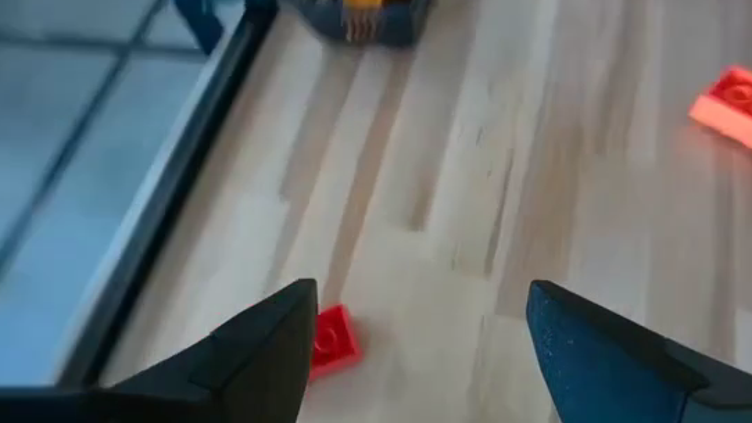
Input: how far is the red block seen at (336, 350) off the gripper line vertically in the hand cam
Answer in a sentence.
Output: For the arm to point straight at the red block seen at (336, 350), its up/down shift in the gripper's own frame is 10.0 cm down.
Input: Is the red block seen at (336, 350) further left than the gripper is?
Output: yes
Input: Project the fingertip-to-red block seen at (336, 350) vector onto the approach axis: how long is it? Answer in a sentence.
Output: The axial distance from the jaws to the red block seen at (336, 350) is 12.1 cm.
